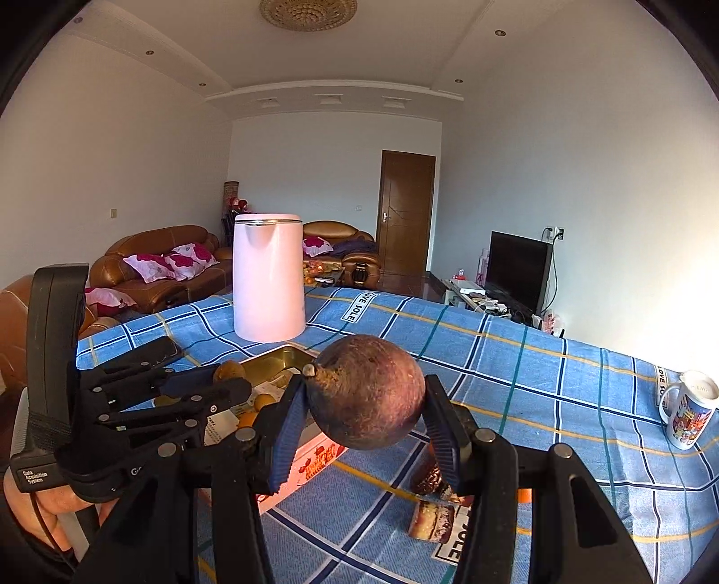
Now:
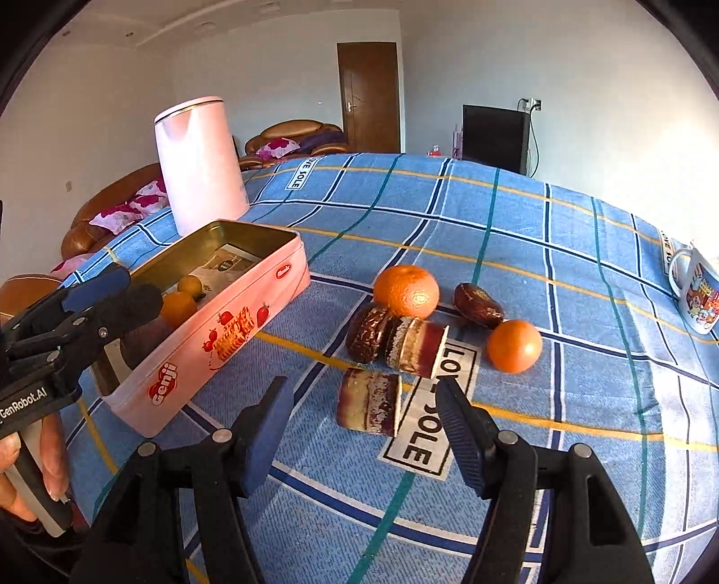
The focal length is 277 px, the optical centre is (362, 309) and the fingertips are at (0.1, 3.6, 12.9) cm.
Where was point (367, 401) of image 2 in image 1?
[434, 522]
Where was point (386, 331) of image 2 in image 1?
[443, 475]
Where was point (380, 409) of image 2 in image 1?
[443, 527]
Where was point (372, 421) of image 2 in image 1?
[436, 534]
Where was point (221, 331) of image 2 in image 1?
[314, 459]
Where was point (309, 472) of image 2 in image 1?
[384, 565]
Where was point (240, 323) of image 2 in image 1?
[326, 454]
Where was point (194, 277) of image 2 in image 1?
[269, 395]
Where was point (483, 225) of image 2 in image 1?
[509, 382]
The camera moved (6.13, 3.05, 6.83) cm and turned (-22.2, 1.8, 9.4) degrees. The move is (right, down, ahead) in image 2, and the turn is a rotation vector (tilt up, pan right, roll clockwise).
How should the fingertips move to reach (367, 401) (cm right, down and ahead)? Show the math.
Same point in image 1: (434, 522)
Lens distortion: too large to triangulate
Depth by eye ≈ 12.3 cm
Right of the camera ≈ 0.2 cm
Down from the camera ≈ 4.3 cm
Offset = (right, down, depth) - fingertips = (0.2, 4.3, 12.3) - (0.1, 3.6, 12.9) = (0.1, 0.7, -0.6) cm
Between the fingers? yes
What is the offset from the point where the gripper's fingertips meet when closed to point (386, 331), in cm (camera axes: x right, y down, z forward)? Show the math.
Same point in image 1: (443, 475)
Lens distortion: too large to triangulate
Depth by eye ≈ 15.7 cm
Right of the camera = (x - centre x) · depth / focal length = (386 - 362) · 15.7 / 277 = 1.4 cm
Down from the camera = (y - centre y) · depth / focal length = (331 - 309) · 15.7 / 277 = 1.2 cm
Offset = (right, down, depth) - fingertips = (1.4, 1.2, 15.7) - (0.1, 3.6, 12.9) = (1.3, -2.4, 2.8) cm
Between the fingers? no
